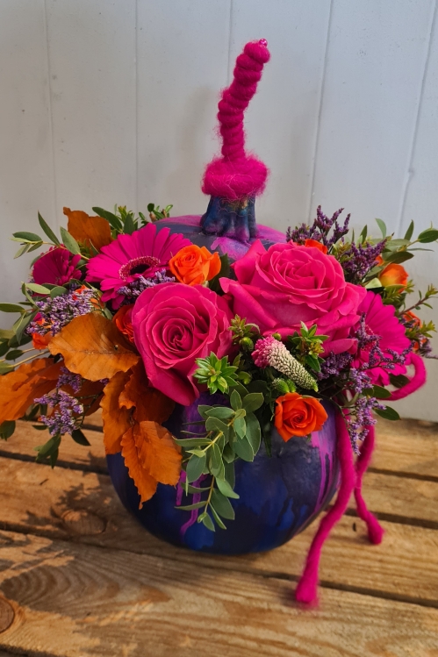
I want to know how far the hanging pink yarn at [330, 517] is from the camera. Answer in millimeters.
Its depth is about 584 millimeters.
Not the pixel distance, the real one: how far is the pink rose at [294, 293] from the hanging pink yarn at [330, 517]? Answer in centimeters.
Looks like 21.1 centimeters.
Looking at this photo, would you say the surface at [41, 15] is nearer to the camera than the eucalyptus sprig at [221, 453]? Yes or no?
no
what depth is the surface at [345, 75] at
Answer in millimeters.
Roughly 772 millimeters.
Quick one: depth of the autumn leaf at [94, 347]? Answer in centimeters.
The depth is 50.7 centimeters.
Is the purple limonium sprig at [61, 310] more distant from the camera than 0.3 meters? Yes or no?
yes
